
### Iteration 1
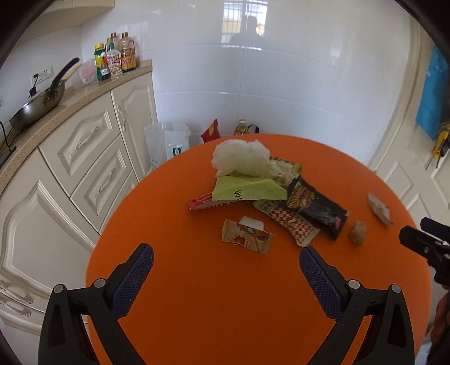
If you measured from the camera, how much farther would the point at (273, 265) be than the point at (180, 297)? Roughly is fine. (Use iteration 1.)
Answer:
0.03 m
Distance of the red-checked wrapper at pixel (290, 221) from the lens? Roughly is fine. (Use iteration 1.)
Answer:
0.23 m

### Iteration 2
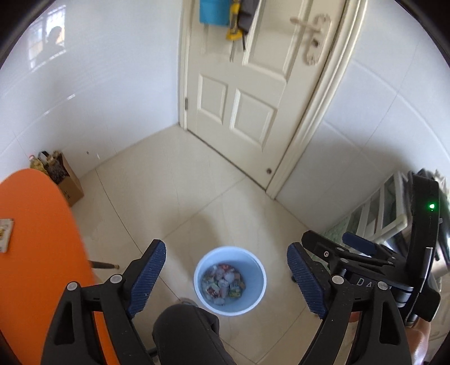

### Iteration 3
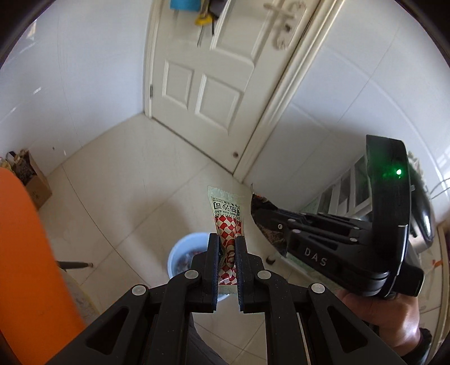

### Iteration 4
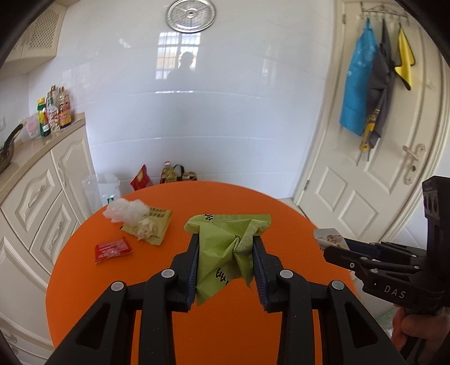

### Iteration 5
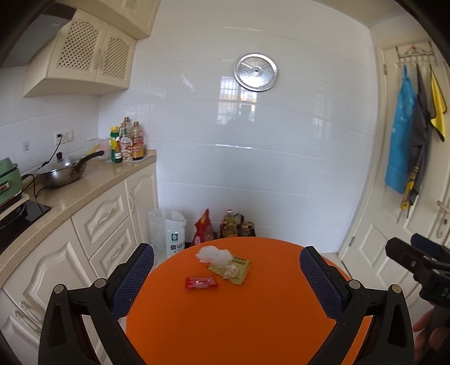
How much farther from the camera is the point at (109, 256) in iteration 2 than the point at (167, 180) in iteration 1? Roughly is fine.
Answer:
0.48 m
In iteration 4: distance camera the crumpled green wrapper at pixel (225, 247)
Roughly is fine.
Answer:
0.11 m
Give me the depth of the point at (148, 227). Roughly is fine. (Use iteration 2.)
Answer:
0.88 m
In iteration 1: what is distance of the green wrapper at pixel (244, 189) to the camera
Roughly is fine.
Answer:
0.23 m
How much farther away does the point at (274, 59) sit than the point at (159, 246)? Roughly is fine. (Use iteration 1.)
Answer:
0.61 m
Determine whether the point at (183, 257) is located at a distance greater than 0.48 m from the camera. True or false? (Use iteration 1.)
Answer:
false
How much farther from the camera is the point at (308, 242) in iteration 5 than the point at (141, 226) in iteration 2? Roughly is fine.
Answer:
0.34 m
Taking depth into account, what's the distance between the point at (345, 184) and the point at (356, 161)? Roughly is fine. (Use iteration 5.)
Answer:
0.19 m
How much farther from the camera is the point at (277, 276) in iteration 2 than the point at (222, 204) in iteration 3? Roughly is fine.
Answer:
0.69 m
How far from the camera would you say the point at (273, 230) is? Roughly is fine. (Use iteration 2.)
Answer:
0.95 m
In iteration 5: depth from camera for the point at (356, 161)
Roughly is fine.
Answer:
0.97 m
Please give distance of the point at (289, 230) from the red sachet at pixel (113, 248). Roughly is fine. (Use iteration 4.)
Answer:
0.32 m
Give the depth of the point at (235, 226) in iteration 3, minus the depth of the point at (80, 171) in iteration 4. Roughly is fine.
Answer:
-0.61 m
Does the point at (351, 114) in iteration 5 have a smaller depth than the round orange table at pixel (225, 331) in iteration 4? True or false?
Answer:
false
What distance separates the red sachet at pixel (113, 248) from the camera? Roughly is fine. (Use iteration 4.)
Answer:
0.23 m
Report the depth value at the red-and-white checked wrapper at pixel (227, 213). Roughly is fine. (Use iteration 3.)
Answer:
0.12 m
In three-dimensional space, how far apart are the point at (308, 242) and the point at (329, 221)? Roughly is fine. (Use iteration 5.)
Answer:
0.23 m
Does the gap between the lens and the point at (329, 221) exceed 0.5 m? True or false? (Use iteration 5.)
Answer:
true
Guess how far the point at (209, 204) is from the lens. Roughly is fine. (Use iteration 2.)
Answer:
1.00 m
